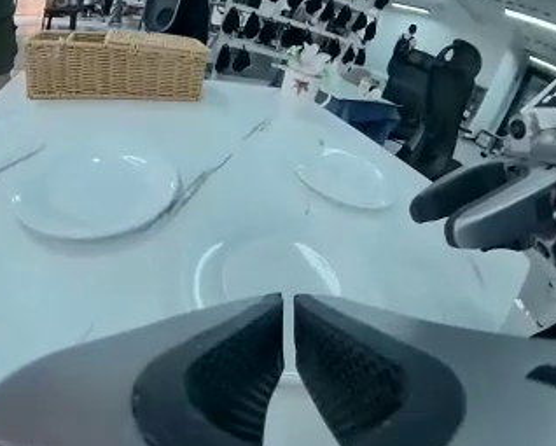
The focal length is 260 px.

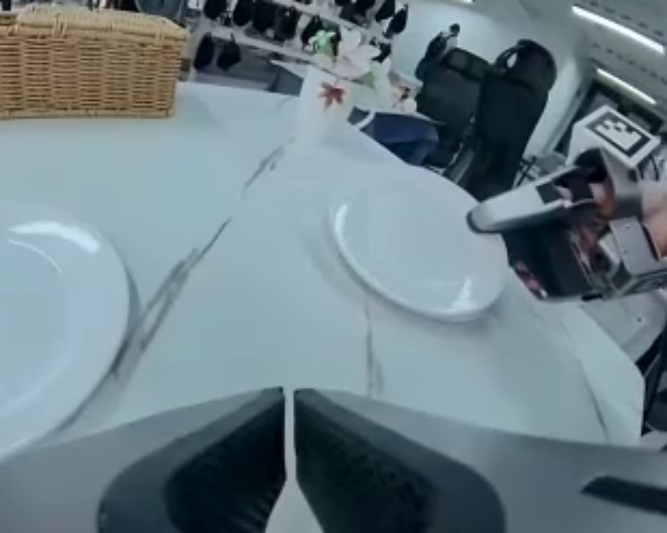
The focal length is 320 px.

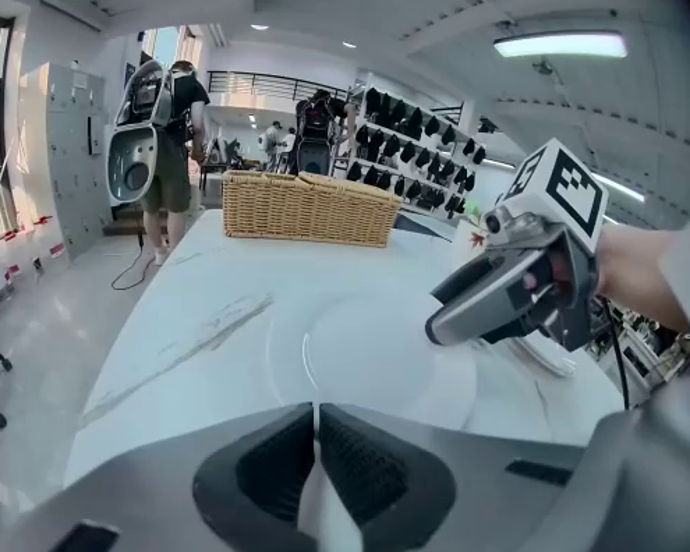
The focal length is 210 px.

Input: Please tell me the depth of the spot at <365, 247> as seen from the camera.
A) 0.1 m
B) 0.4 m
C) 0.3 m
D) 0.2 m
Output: B) 0.4 m
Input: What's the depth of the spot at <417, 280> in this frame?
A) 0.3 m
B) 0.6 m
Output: A) 0.3 m
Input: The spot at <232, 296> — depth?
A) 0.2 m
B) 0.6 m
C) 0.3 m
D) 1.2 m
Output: A) 0.2 m
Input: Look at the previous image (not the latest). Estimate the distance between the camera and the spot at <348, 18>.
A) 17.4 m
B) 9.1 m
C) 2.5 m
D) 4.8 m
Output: C) 2.5 m
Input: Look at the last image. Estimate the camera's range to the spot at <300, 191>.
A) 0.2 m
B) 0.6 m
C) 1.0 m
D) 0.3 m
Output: D) 0.3 m
